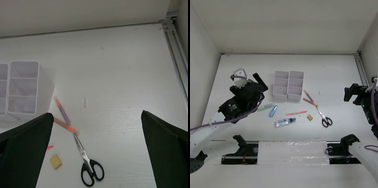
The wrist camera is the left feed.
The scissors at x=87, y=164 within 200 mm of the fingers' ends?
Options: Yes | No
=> No
